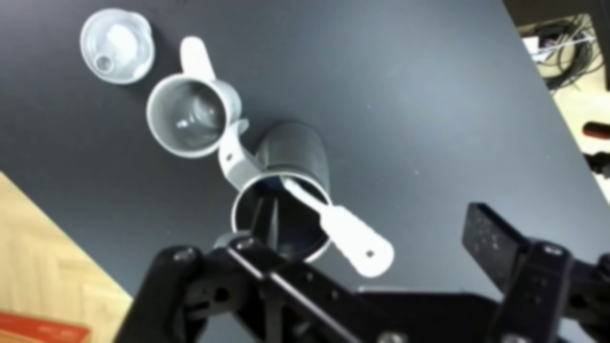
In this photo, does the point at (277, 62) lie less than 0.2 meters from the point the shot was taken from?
No
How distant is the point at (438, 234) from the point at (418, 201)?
In the real scene, the point at (418, 201) and the point at (438, 234) are separated by 0.067 meters, point to point.
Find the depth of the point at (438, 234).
The z-distance from the camera to the point at (438, 234) is 0.545 meters.
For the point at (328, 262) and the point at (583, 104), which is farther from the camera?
In terms of distance to the camera, between the point at (328, 262) and the point at (583, 104) the larger belongs to the point at (583, 104).
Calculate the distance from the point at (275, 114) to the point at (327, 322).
The estimated distance from the point at (327, 322) to the point at (275, 114) is 0.429 meters.
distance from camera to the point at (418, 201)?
The estimated depth of the point at (418, 201) from the camera is 0.528 meters.
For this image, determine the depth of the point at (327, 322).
Along the camera's viewing axis, the point at (327, 322) is 0.076 meters out.
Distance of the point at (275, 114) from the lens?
The distance between the lens and the point at (275, 114) is 0.487 meters.
